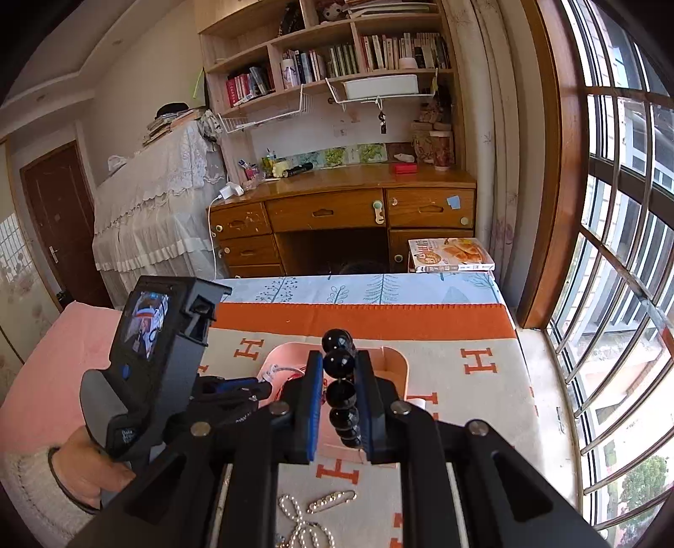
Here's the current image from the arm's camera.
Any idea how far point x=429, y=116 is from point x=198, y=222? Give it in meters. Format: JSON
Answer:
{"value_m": 1.290}
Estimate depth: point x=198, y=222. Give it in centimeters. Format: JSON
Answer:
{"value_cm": 117.5}
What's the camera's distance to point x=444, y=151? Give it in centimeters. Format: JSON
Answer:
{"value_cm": 89.4}
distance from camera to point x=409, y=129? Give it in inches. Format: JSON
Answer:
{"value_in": 44.3}
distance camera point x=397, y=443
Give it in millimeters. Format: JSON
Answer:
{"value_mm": 64}
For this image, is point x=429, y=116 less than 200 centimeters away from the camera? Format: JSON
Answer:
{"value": true}
